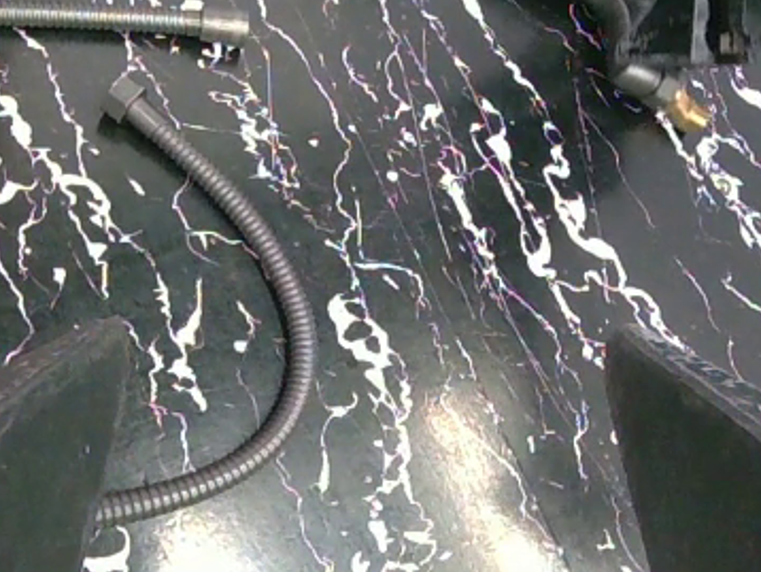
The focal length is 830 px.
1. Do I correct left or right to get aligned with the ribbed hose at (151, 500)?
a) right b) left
b
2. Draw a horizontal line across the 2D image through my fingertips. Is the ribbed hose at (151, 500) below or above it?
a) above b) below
b
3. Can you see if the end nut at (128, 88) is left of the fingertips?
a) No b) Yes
b
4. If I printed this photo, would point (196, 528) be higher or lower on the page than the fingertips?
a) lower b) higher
a
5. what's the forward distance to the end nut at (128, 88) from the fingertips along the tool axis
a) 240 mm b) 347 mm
a
